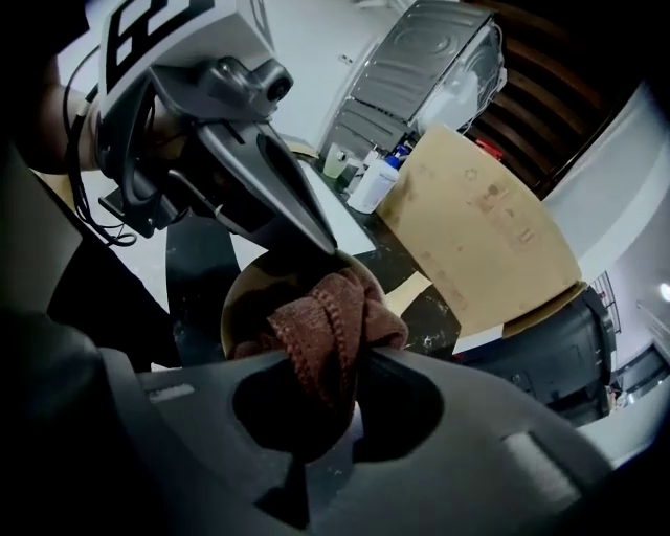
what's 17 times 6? 102
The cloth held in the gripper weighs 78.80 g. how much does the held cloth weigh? 78.80 g
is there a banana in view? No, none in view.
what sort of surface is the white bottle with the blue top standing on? It's on a black and white tabletop with a worn, marked finish.
At what distance from the camera does the spot at x=209, y=206 appear? 6.1cm
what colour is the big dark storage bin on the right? The bin is black or very dark grey.
